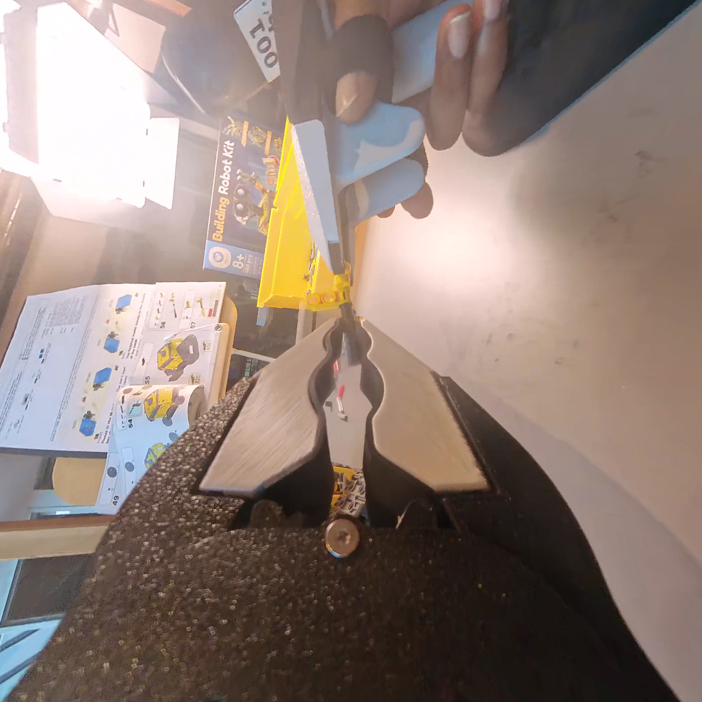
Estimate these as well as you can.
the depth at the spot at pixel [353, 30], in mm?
123
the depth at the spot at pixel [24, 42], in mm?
384
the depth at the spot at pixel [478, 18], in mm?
135
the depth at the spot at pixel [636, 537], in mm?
102
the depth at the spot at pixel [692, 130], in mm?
104
